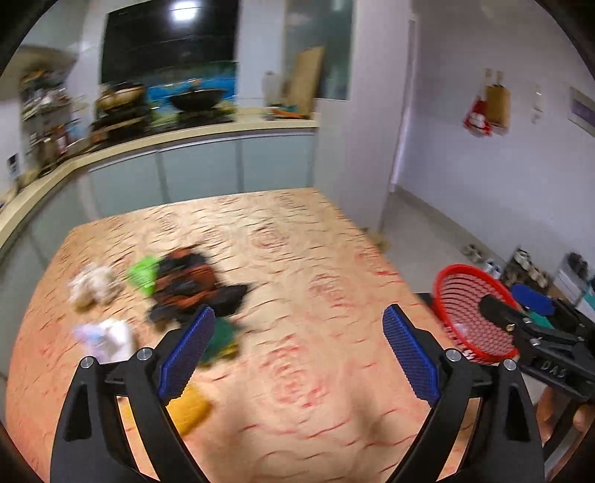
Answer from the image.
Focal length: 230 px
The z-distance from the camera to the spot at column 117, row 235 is 14.1 in.
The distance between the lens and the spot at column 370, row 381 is 7.6 in.
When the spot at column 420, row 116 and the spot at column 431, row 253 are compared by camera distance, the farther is the spot at column 420, row 116.
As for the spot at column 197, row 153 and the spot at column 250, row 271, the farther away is the spot at column 197, row 153.
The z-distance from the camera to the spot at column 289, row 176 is 45.1 in.
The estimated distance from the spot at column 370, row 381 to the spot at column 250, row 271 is 8.2 in.
